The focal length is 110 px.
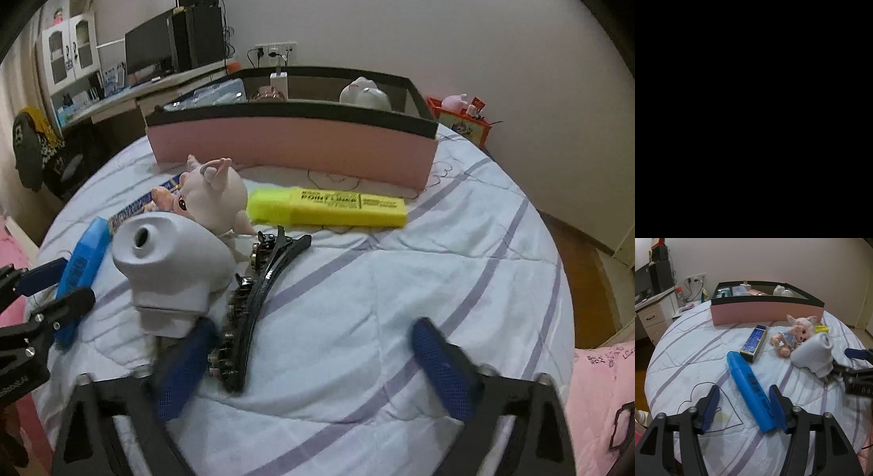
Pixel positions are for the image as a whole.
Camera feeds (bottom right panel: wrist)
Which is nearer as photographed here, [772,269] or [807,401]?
[807,401]

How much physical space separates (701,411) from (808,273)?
5.940 feet

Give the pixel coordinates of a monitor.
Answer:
(640, 285)

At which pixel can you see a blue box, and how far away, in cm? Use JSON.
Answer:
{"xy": [754, 343], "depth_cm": 15.9}

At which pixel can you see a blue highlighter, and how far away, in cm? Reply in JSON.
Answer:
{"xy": [751, 393], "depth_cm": 10.2}

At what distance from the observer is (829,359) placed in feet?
0.38

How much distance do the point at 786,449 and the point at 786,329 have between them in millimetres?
200

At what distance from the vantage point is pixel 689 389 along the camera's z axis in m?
0.11

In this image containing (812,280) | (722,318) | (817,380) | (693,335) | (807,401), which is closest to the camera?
(807,401)

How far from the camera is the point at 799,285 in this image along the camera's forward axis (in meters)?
1.25

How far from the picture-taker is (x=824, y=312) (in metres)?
0.32

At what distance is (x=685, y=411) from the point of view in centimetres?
6.5

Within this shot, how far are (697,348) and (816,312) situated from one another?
0.28m

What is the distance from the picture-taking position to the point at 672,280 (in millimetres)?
793

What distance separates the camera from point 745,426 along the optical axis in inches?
3.56

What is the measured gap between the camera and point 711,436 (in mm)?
79

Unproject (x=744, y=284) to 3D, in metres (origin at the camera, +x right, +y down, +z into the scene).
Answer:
(-0.025, -0.233, 0.308)

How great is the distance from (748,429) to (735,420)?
16 millimetres

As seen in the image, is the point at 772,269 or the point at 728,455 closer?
the point at 728,455

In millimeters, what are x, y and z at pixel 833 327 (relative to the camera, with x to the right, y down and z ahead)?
(224, -82, 250)
